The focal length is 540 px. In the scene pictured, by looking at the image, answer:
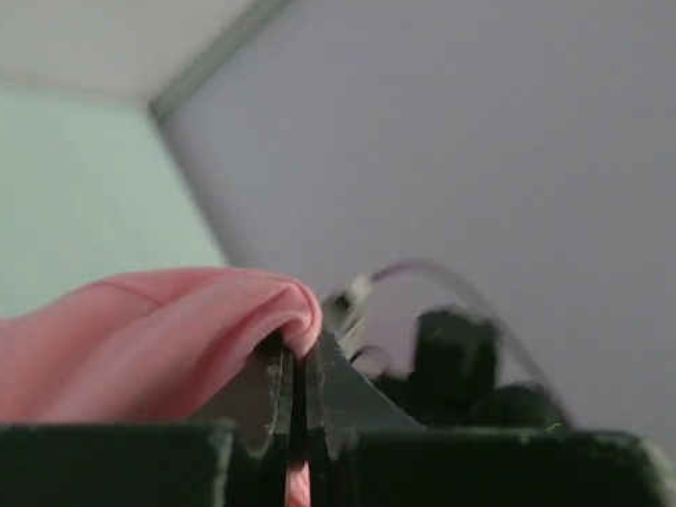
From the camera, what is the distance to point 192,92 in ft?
3.126

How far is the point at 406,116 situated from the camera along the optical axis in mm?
829

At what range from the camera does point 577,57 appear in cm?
74.4

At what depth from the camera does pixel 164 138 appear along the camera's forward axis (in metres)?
0.990

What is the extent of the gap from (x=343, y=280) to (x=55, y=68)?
0.534m

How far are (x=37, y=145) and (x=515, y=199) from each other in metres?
0.689

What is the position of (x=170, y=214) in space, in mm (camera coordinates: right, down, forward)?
(-290, -70, 912)

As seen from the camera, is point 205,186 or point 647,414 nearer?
point 647,414

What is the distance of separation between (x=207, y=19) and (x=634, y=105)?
627 millimetres

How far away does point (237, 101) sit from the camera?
3.035ft

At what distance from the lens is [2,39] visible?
0.639m

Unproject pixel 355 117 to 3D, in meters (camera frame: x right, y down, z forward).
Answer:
(0.027, -0.216, 0.857)

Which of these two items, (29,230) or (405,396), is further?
(29,230)

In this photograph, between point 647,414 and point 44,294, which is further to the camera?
point 647,414

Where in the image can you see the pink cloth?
(123, 345)

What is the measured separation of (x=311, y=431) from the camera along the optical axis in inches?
2.99

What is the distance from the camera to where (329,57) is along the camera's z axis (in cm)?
86.0

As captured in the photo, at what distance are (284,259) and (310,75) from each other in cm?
30.7
